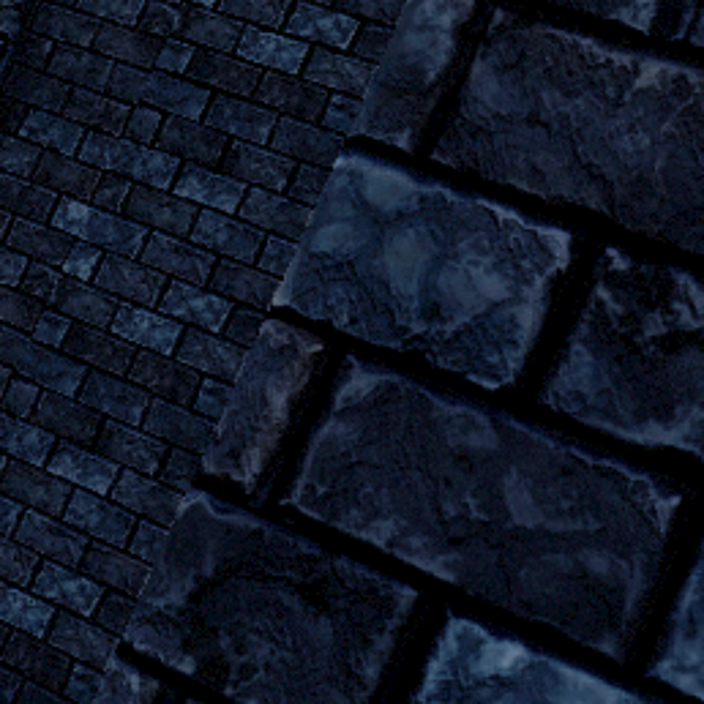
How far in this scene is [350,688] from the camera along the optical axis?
0.77 metres

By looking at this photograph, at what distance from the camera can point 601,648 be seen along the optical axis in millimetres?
763

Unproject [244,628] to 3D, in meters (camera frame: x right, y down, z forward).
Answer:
(-0.10, 0.27, 0.80)

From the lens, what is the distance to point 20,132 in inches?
192

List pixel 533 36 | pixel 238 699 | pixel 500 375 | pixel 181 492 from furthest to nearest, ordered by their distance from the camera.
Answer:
pixel 181 492 > pixel 533 36 > pixel 500 375 > pixel 238 699

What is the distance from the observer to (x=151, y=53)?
193 inches

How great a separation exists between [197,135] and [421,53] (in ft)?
13.0

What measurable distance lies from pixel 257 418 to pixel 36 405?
3.89 m

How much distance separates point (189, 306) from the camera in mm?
4481

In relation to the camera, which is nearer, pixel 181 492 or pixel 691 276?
pixel 691 276

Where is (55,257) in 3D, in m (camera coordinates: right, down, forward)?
(-1.55, -0.45, 4.64)

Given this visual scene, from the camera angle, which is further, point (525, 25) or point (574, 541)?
point (525, 25)

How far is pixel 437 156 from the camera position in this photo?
92cm

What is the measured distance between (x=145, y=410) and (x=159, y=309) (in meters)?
0.52

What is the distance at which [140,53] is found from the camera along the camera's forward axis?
16.1 ft

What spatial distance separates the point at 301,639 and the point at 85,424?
3806 mm

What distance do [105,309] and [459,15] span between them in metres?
3.83

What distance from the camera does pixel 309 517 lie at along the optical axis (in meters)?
0.83

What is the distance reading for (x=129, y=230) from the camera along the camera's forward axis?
463 centimetres

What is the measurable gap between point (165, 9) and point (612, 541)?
15.6ft

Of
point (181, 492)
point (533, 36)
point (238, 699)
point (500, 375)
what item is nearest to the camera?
point (238, 699)

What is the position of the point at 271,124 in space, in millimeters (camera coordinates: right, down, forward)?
(-425, -1087, 4709)

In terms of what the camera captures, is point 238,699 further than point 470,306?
No
